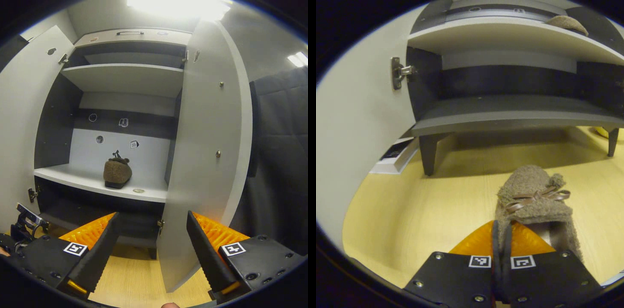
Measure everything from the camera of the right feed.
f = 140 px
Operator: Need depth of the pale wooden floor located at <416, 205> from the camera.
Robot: 23.2 centimetres
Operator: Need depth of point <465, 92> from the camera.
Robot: 39.7 centimetres
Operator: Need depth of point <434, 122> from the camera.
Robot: 22.4 centimetres
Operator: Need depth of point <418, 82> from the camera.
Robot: 22.8 centimetres
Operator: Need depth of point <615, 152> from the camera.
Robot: 23.2 centimetres
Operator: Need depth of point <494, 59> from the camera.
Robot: 31.4 centimetres
